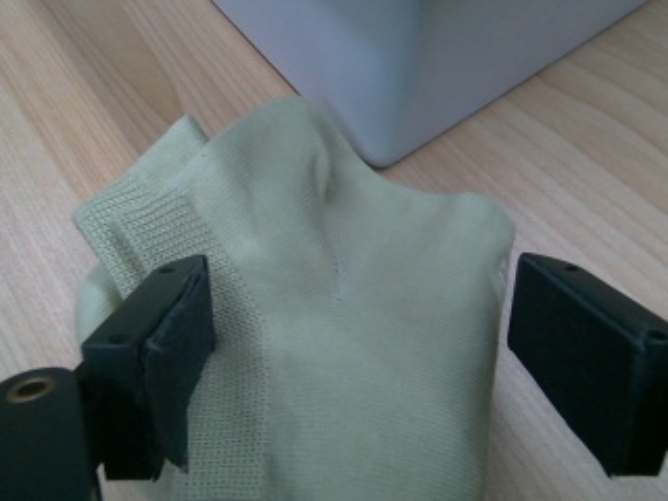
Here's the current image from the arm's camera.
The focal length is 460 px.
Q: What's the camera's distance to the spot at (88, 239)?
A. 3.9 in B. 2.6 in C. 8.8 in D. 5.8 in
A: A
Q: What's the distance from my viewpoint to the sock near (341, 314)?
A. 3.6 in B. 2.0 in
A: A
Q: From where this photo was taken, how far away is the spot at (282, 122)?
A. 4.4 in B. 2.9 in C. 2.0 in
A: A
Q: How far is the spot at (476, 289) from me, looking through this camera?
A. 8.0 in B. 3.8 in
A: B
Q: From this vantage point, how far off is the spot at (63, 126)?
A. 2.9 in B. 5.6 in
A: B
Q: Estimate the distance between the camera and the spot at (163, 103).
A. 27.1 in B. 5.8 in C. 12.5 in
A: B
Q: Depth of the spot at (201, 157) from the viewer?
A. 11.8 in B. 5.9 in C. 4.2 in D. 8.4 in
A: C
